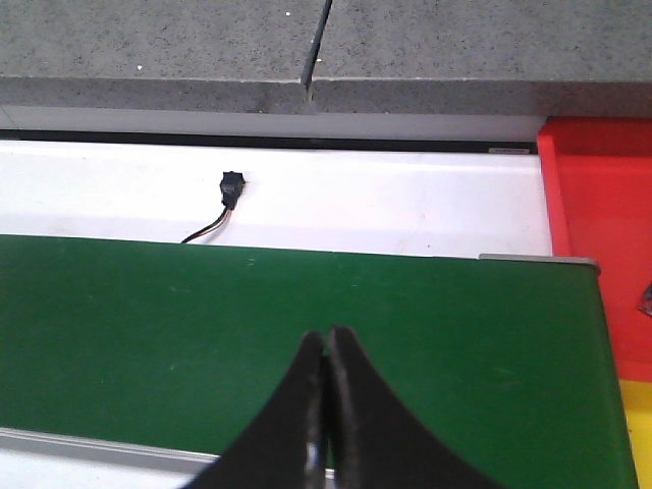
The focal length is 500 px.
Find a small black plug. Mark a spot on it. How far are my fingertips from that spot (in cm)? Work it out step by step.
Where the fingertips would meet: pixel (335, 370), depth ≈ 11.7 cm
Small black plug: pixel (231, 185), depth ≈ 50.5 cm
Ahead = object depth − fingertip depth = 50.5 − 11.7 = 38.8 cm
Right of the fingertips ≈ -9.4 cm
Down from the fingertips ≈ -7.9 cm
Distance = √(ahead² + right² + down²) = √(38.8² + (-9.4)² + (-7.9)²) = 40.7 cm
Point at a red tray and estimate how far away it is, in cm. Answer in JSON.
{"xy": [596, 160], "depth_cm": 48.5}
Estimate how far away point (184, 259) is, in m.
0.384
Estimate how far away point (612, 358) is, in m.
0.309
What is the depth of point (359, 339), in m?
0.330
